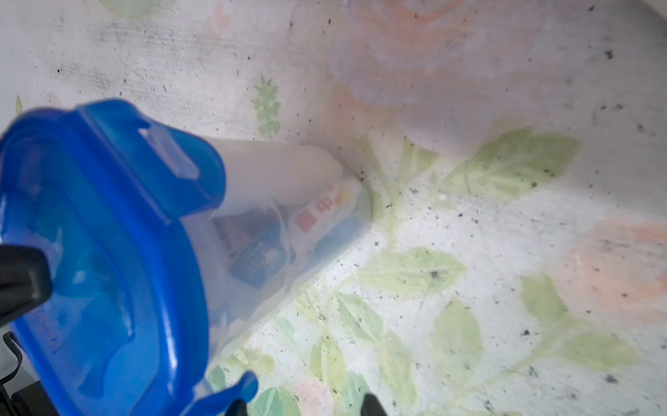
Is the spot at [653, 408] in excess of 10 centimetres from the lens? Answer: yes
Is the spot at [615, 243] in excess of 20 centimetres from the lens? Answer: no
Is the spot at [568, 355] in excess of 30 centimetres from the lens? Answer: no
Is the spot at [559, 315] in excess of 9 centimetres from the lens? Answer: yes
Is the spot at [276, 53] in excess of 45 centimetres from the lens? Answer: no
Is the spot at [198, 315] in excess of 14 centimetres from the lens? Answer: no
